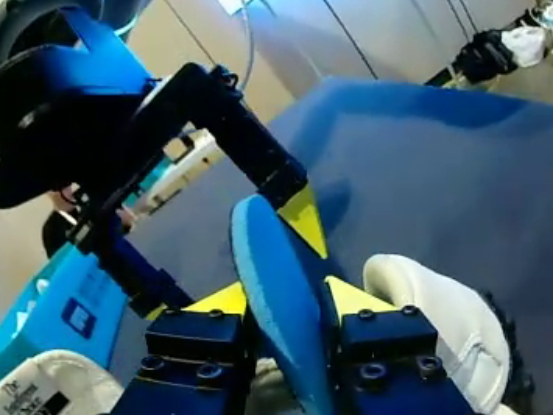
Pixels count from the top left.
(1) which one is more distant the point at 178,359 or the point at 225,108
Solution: the point at 225,108
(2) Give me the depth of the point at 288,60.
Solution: I'd say 193.5 cm.
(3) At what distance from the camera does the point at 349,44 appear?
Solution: Maybe 187.7 cm.
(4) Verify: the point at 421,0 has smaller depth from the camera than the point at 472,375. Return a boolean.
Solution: false
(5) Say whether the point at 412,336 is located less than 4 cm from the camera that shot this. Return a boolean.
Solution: false
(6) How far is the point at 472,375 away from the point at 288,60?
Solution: About 209.2 cm, straight-line.
